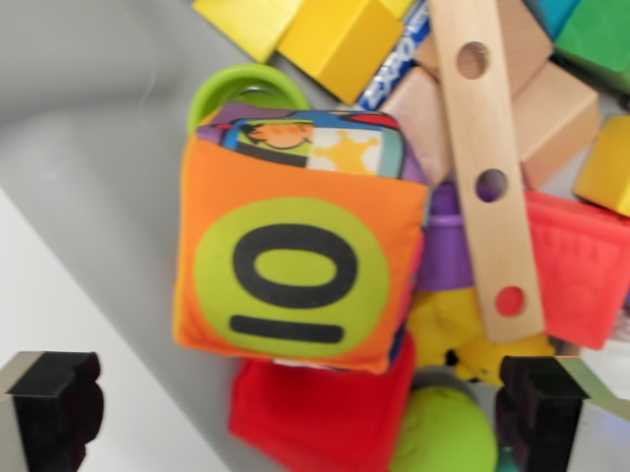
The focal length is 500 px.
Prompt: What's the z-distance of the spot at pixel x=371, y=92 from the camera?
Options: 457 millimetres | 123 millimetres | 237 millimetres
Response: 237 millimetres

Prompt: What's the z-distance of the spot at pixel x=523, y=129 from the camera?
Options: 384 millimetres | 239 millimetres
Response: 239 millimetres

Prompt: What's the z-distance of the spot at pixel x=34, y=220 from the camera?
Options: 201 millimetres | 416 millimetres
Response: 201 millimetres

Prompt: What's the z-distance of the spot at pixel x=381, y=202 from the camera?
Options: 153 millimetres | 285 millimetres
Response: 153 millimetres

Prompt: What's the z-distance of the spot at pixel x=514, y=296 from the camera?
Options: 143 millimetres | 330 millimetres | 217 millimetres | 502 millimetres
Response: 217 millimetres

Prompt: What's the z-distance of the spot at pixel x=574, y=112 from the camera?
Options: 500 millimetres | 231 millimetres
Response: 231 millimetres

